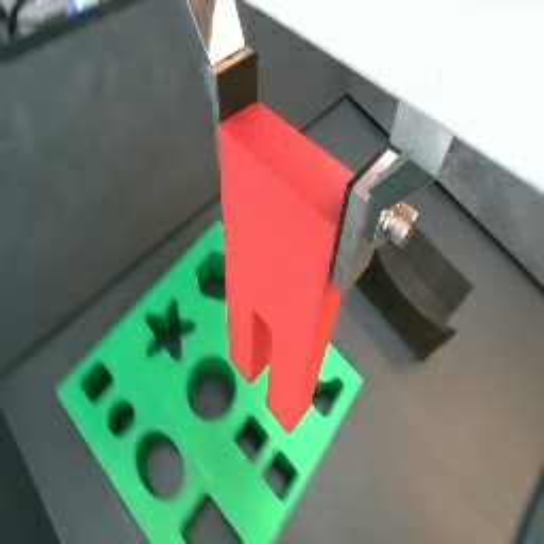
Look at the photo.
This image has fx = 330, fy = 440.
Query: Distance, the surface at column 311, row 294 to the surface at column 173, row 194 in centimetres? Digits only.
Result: 36.3
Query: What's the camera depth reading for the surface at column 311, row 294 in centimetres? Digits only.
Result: 14.5
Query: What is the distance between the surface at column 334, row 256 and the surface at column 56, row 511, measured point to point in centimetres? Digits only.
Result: 36.7
